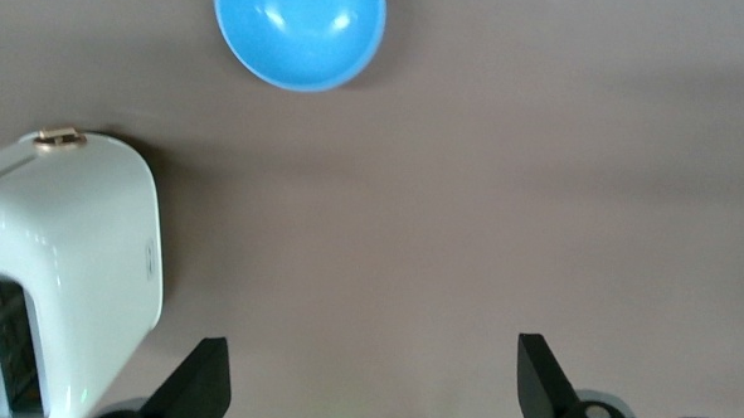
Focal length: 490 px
The sideways correction needed to align the end effector with the blue bowl at (300, 0) is 85 mm to the left.
The forward distance from the fingertips along the approach axis to the blue bowl at (300, 0) is 285 mm.
In the gripper's frame, the blue bowl at (300, 0) sits relative to its pointing line, up or down, at 180 mm up.
